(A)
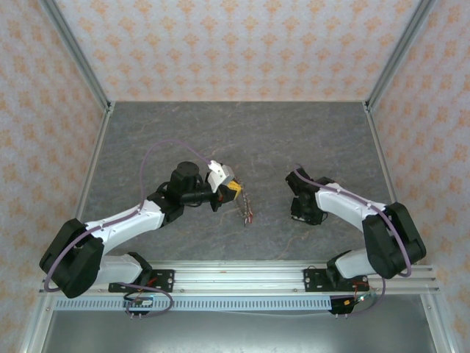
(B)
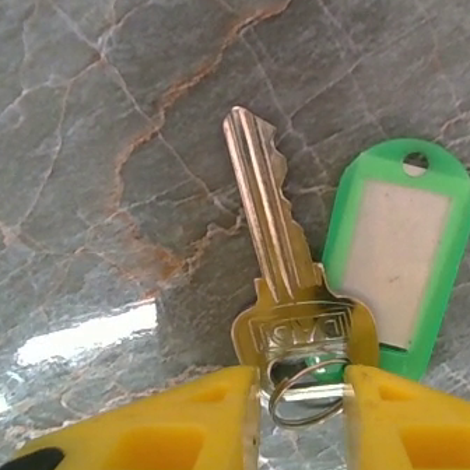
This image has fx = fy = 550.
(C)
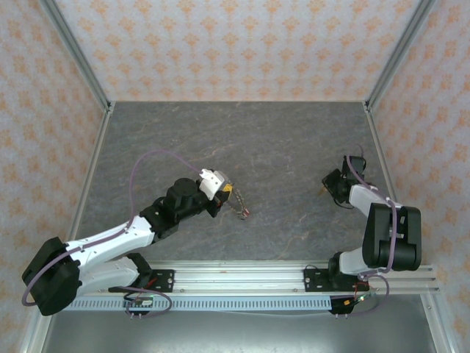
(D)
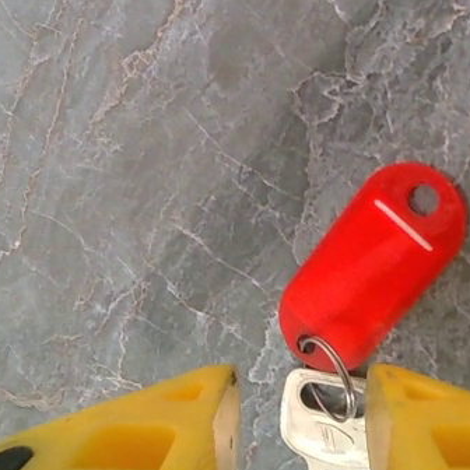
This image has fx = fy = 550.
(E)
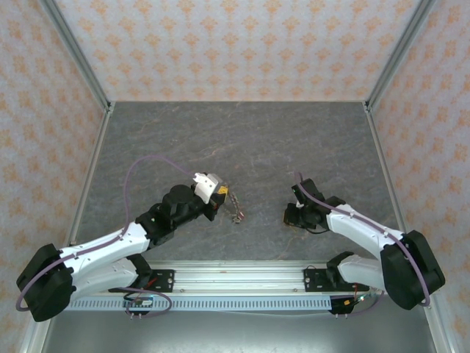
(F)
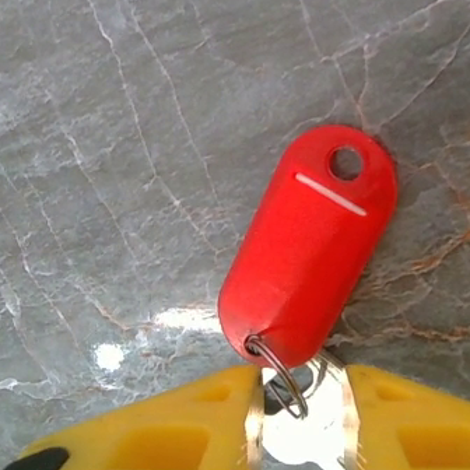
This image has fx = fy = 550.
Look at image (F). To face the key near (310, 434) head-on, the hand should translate 0.1 centimetres right and 2.1 centimetres down.
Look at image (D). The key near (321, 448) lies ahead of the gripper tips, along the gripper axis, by 1.1 centimetres.
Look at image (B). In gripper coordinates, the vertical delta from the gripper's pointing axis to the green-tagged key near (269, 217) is 2.9 centimetres up.
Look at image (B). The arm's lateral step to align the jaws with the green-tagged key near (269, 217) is 0.6 centimetres left.
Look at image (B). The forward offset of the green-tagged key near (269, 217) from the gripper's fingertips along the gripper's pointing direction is 0.8 centimetres.
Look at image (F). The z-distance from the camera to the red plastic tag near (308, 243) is 9.5 centimetres.
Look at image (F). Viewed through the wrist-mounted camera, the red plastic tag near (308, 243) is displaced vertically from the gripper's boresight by 2.2 centimetres up.
